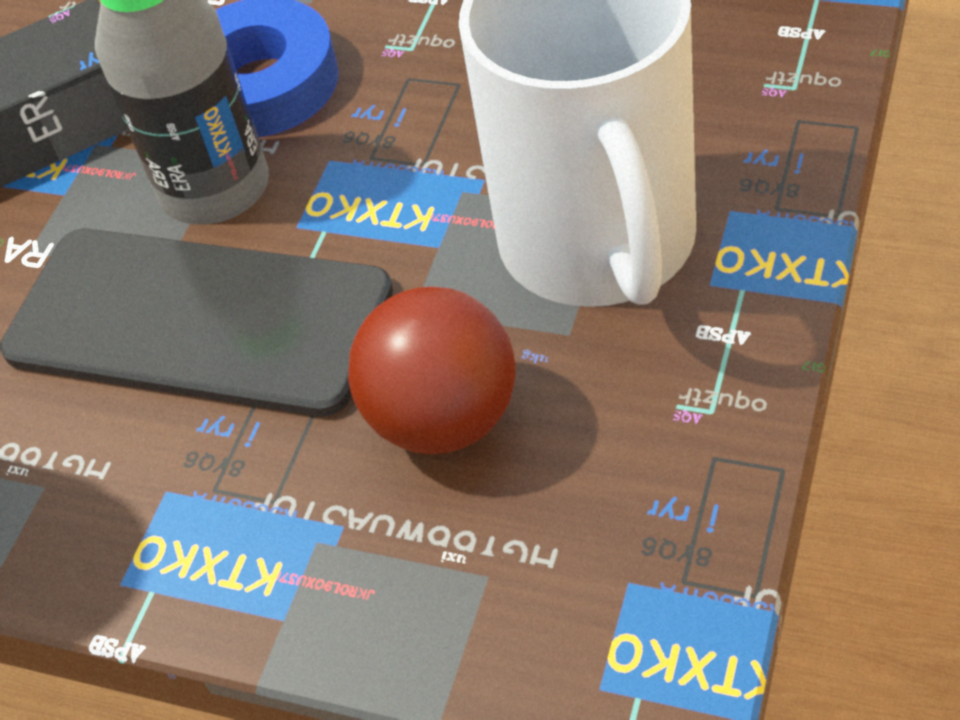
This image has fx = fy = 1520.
The camera sees the spot at pixel (692, 171) at a depth of 54.6 centimeters.
In this image, the depth of the phone @ (197, 320) is roughly 57.2 centimeters.
The estimated depth of the mug @ (581, 140) from the camera is 49.6 centimeters.
The distance between the lens and the ball @ (431, 370) is 48.8 centimeters.
Looking at the spot at pixel (599, 571) and the spot at pixel (45, 369), what sits nearer the lens is the spot at pixel (599, 571).
The camera sees the spot at pixel (683, 111) at a depth of 51.4 centimeters.
The camera is separated from the spot at pixel (255, 562) by 51.1 centimeters.
